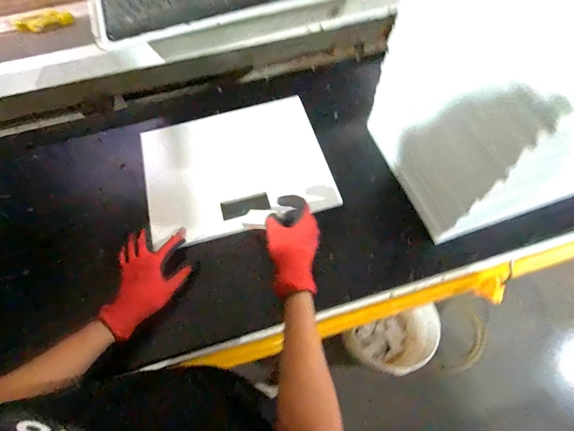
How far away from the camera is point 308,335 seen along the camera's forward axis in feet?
1.431

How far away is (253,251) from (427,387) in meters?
1.585

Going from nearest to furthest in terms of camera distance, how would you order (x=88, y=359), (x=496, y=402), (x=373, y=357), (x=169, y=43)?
1. (x=88, y=359)
2. (x=169, y=43)
3. (x=373, y=357)
4. (x=496, y=402)

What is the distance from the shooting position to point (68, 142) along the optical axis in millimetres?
773

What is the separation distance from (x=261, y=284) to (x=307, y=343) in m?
0.184

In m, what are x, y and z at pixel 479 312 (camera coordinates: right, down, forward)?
(0.840, 0.425, 1.384)

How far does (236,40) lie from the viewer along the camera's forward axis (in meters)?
0.709

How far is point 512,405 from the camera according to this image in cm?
141.4

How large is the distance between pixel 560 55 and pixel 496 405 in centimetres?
144.1

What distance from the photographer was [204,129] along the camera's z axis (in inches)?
28.38

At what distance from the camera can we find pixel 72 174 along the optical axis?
0.774 m

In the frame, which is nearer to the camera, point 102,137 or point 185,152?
point 185,152

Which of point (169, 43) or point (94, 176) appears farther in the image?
point (94, 176)

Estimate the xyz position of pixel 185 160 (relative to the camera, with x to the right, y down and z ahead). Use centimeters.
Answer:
(-22.1, -12.0, 68.7)

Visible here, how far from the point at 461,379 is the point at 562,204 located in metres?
1.356

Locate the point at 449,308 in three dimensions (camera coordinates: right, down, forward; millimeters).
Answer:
(745, 429, 1459)

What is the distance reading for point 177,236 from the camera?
0.594 meters

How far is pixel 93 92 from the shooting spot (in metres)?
0.734

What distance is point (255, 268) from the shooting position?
0.608 meters

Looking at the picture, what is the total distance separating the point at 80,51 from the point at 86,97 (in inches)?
3.90

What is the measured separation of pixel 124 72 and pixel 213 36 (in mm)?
216

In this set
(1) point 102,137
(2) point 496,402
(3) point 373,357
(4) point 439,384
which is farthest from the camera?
(4) point 439,384

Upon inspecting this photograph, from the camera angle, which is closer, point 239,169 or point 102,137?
point 239,169
